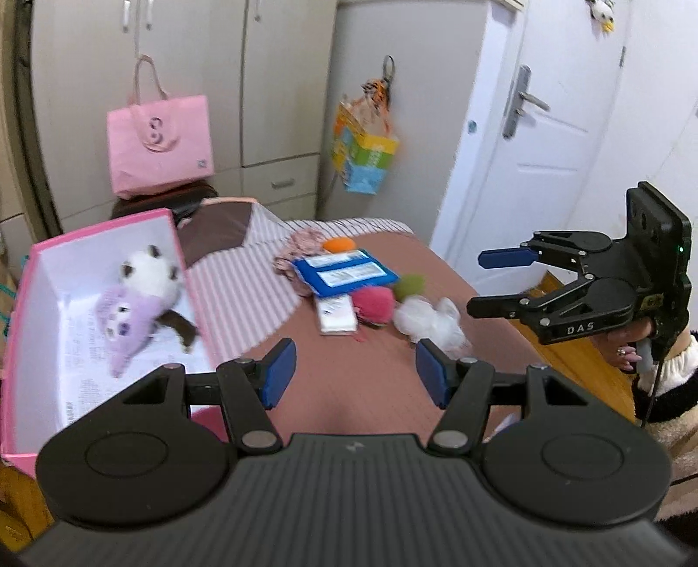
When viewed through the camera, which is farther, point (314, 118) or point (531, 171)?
point (314, 118)

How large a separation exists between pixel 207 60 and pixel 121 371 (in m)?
0.940

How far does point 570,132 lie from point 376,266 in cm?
104.1

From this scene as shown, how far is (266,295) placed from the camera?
432 millimetres

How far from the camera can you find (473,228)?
3.214 feet

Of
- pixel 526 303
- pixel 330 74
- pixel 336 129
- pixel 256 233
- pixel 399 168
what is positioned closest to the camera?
pixel 526 303

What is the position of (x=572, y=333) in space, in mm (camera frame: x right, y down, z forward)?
(148, 41, 179)

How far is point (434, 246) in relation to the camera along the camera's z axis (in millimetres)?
943

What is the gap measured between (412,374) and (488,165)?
708 millimetres

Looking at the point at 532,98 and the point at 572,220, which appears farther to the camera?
the point at 572,220

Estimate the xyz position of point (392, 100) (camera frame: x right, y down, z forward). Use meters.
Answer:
(0.125, -0.521, 0.891)

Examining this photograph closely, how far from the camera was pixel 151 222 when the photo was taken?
0.354 metres

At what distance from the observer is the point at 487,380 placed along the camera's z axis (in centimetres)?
8.8

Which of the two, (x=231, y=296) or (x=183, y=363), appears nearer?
(x=183, y=363)

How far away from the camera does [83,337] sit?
1.000 feet

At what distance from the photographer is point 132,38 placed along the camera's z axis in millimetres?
584

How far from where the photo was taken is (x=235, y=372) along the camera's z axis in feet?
0.311

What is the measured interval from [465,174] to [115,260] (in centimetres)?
81.4

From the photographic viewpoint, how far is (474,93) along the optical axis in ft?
2.170

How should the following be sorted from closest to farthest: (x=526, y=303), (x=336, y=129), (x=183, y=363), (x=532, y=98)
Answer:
(x=526, y=303) < (x=183, y=363) < (x=532, y=98) < (x=336, y=129)

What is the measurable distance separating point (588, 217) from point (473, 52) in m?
1.112

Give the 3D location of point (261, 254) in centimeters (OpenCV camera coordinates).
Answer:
(-14.1, -2.8, 49.6)

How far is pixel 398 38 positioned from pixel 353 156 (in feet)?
1.351
